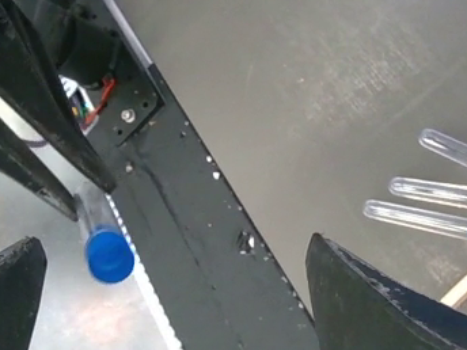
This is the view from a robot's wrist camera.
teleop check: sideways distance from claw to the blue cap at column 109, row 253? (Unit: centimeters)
Left: 1.8 centimeters.
